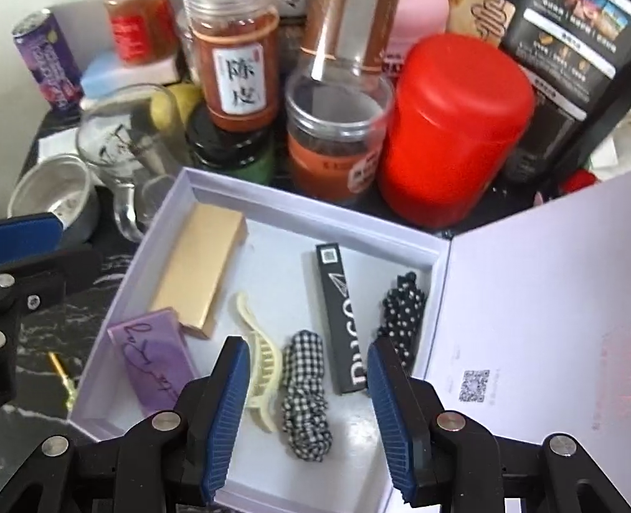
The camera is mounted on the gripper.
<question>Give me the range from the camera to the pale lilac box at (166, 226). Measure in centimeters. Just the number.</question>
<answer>29.6</answer>
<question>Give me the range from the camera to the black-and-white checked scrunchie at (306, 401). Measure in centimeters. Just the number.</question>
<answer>25.0</answer>
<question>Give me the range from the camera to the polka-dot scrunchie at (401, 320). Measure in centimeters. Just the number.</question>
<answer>28.4</answer>
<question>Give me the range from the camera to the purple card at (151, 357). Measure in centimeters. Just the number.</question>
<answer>24.4</answer>
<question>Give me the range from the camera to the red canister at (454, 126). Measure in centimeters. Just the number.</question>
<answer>23.1</answer>
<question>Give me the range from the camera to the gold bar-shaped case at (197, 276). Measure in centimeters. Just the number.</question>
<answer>27.7</answer>
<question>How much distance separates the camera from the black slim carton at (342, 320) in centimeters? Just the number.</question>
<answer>28.0</answer>
